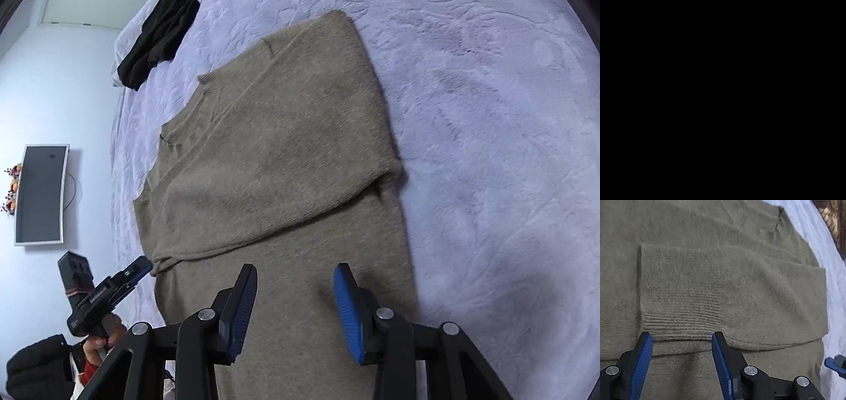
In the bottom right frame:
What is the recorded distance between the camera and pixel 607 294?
113 mm

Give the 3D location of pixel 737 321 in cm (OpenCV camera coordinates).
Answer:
(1.6, 2.3, 19.2)

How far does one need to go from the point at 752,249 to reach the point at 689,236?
9.2cm

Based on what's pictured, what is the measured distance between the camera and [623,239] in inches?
4.93

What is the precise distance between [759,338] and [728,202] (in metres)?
0.172

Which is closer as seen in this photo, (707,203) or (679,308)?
(679,308)

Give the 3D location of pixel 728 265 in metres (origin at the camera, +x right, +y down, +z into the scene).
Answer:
(0.007, -0.037, 0.190)

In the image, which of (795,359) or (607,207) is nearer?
(607,207)

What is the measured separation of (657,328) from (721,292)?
7.6 centimetres

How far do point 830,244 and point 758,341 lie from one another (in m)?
0.488

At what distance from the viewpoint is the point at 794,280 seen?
28.3 cm

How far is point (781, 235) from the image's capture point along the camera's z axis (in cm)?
27.7

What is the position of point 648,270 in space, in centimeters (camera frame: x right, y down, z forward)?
(-6.1, -2.4, 13.7)

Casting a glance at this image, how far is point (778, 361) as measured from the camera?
0.241 m

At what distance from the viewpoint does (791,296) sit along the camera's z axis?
0.867 feet

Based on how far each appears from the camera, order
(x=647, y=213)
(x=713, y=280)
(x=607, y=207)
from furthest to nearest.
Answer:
(x=713, y=280) > (x=647, y=213) > (x=607, y=207)

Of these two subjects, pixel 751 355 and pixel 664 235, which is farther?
pixel 751 355

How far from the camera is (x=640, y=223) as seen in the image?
13.6 cm

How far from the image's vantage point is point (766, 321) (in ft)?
0.733

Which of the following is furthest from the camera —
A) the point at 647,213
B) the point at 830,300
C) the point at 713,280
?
the point at 830,300

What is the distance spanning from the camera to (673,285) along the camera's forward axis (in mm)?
149

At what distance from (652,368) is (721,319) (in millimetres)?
81
